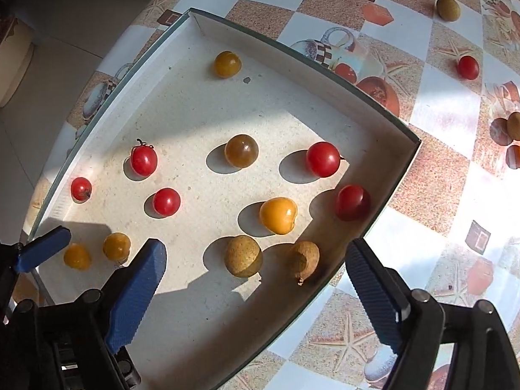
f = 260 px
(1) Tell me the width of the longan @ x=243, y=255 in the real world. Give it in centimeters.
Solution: about 2.3 centimeters
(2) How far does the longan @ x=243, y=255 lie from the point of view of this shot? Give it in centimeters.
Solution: about 15.0 centimeters
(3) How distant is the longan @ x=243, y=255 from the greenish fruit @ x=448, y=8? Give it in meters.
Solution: about 0.291 meters
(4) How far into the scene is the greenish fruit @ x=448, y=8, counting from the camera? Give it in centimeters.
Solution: about 16.3 centimeters
